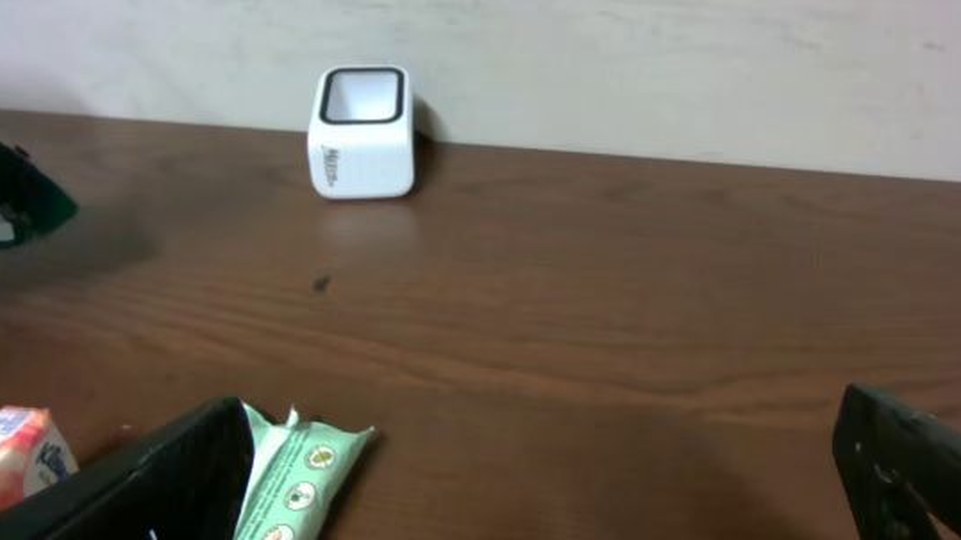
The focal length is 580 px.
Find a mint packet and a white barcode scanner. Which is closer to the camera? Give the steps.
Mint packet: at (306, 456), depth ≈ 25.4 cm
White barcode scanner: at (361, 131), depth ≈ 48.7 cm
Compare the depths: 25.4 < 48.7
Closer to the camera: mint packet
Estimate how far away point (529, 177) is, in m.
0.564
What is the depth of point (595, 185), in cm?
55.3
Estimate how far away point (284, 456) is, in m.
0.254
